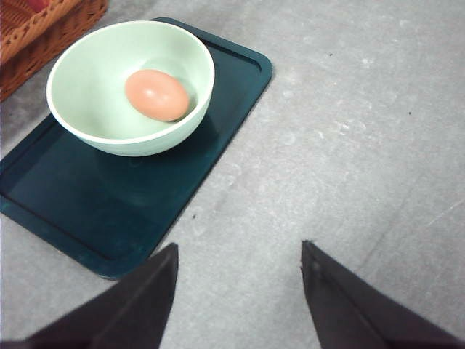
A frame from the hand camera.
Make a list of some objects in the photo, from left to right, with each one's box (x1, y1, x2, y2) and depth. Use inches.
1. brown wicker basket: [0, 0, 108, 101]; 11.4 in
2. dark green tray: [0, 18, 272, 278]; 10.8 in
3. light green bowl: [46, 21, 214, 156]; 11.6 in
4. brown egg: [125, 69, 189, 121]; 11.0 in

